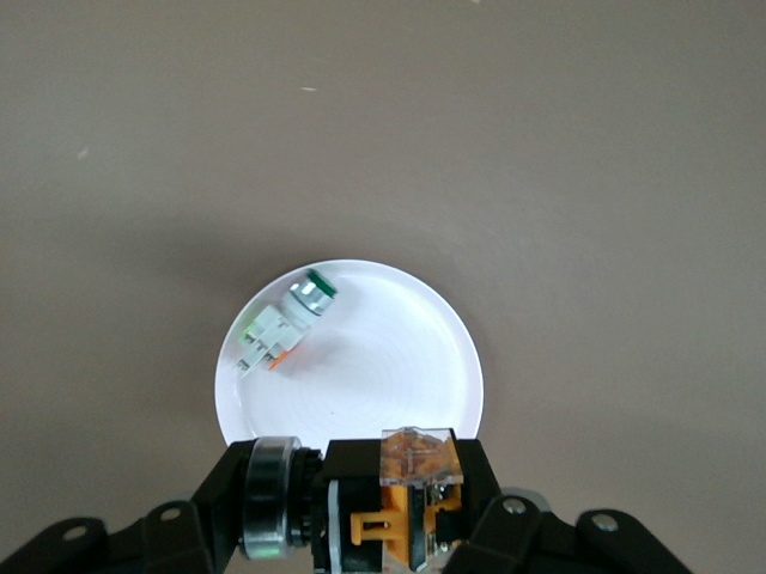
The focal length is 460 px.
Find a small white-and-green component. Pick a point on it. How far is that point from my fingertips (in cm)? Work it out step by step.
Where the fingertips would meet: pixel (355, 457), depth ≈ 16.4 cm
Small white-and-green component: pixel (278, 328), depth ≈ 30.1 cm
Forward = object depth - fingertip depth = 30.1 - 16.4 = 13.7 cm
Right of the fingertips ≈ -5.9 cm
Down from the fingertips ≈ -3.4 cm
Distance = sqrt(forward^2 + right^2 + down^2) = sqrt(13.7^2 + (-5.9)^2 + (-3.4)^2) = 15.3 cm
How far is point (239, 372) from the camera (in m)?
0.333
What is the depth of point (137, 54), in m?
0.328
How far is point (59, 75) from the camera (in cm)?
32.9
